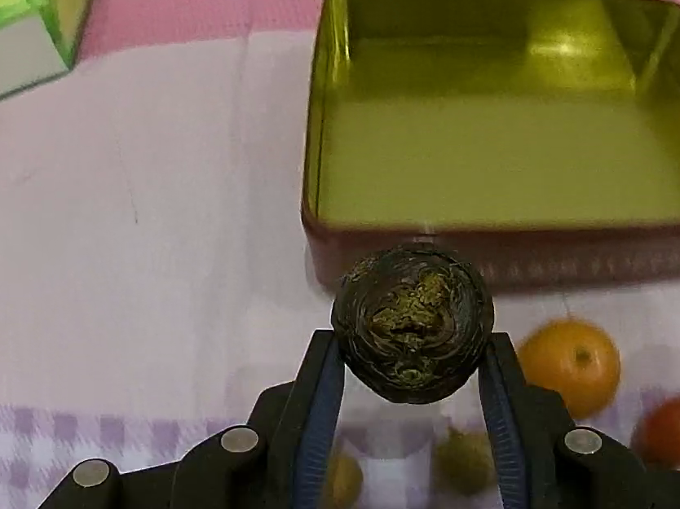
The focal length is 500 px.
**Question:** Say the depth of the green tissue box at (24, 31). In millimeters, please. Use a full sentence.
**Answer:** The range from the camera to the green tissue box at (24, 31) is 251 millimeters.

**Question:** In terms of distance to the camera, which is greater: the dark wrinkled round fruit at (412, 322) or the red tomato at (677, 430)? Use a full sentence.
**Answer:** Between the dark wrinkled round fruit at (412, 322) and the red tomato at (677, 430), the more distant from the lens is the red tomato.

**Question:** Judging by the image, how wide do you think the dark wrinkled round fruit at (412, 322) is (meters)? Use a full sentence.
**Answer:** The span of the dark wrinkled round fruit at (412, 322) from edge to edge is 0.037 meters.

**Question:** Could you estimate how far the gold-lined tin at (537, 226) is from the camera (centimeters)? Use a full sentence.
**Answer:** The estimated depth of the gold-lined tin at (537, 226) from the camera is 17.4 centimeters.

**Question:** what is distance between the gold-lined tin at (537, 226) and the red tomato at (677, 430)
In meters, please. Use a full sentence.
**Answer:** The vector from the gold-lined tin at (537, 226) to the red tomato at (677, 430) has a length of 0.096 meters.

